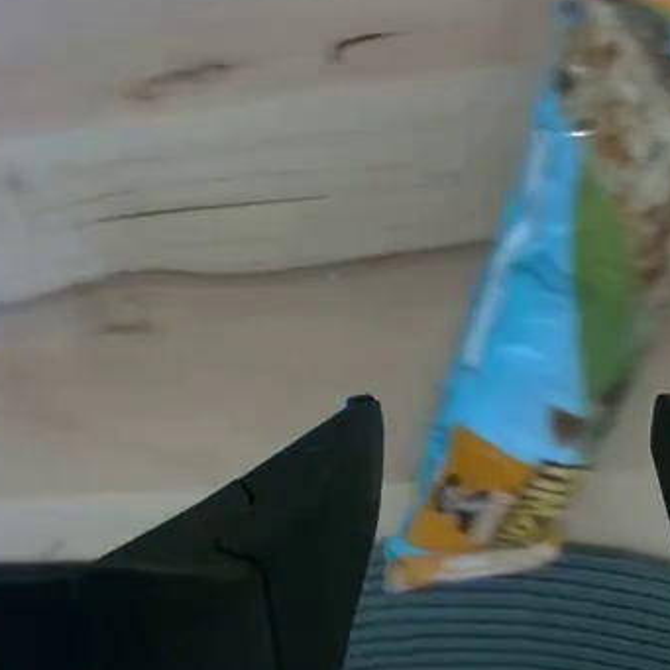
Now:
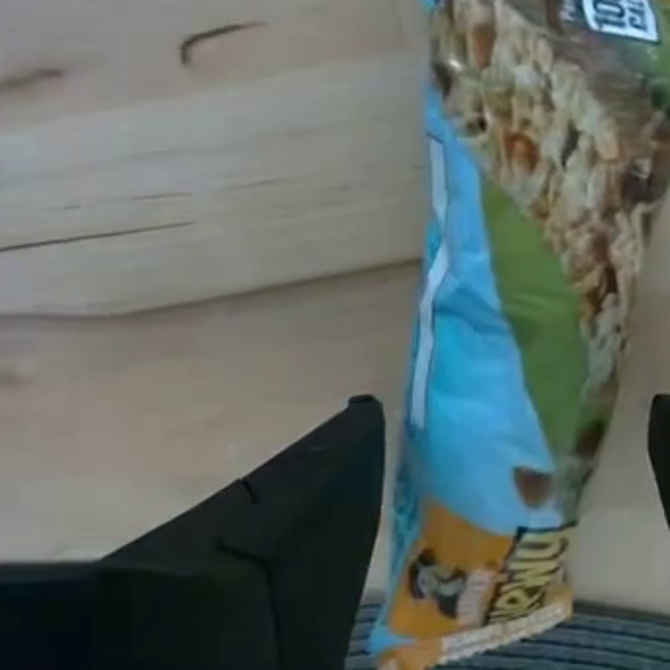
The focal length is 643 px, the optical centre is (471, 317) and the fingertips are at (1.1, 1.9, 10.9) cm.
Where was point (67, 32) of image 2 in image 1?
[238, 33]
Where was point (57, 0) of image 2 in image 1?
[233, 7]
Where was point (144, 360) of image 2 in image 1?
[261, 314]
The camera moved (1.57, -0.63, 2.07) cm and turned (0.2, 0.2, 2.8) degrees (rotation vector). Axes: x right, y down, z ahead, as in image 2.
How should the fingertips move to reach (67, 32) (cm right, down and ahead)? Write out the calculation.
In image 1: (238, 33)
Lens distortion: small
Corrected for the turn = (238, 33) rotated by (-0.2, -0.2, -2.8) degrees = (222, 47)
Disparity in x = 222 - 67 = 155 px
Pixels from centre = 222 - 471 = -249 px
Depth = (focal length * move right - pixels from centre * move ahead) / disparity = (643 * 1.57 - (-249) * 2.07) / 155 = (1009.51 - (-515.43)) / 155 = 1524.94 / 155 = 9.8 cm
Right of the camera = (x - centre x) * depth / focal length = (67 - 471) * 9.8 / 643 = -6.2 cm
Down from the camera = (y - centre y) * depth / focal length = (32 - 317) * 9.8 / 643 = -4.3 cm
Offset = (right, down, depth) - fingertips = (-6.2, -4.3, 9.8) - (1.1, 1.9, 10.9) = (-7.3, -6.2, -1.1) cm
Between the fingers? no
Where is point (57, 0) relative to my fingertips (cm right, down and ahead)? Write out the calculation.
In image 1: (233, 7)
Lens distortion: small
Corrected for the turn = (233, 7) rotated by (-0.2, -0.2, -2.8) degrees = (216, 21)
Disparity in x = 216 - 57 = 159 px
Pixels from centre = 216 - 471 = -255 px
Depth = (focal length * move right - pixels from centre * move ahead) / disparity = (643 * 1.57 - (-255) * 2.07) / 159 = (1009.51 - (-527.85)) / 159 = 1537.36 / 159 = 9.7 cm
Right of the camera = (x - centre x) * depth / focal length = (57 - 471) * 9.7 / 643 = -6.2 cm
Down from the camera = (y - centre y) * depth / focal length = (0 - 317) * 9.7 / 643 = -4.8 cm
Offset = (right, down, depth) - fingertips = (-6.2, -4.8, 9.7) - (1.1, 1.9, 10.9) = (-7.3, -6.7, -1.2) cm
Between the fingers? no
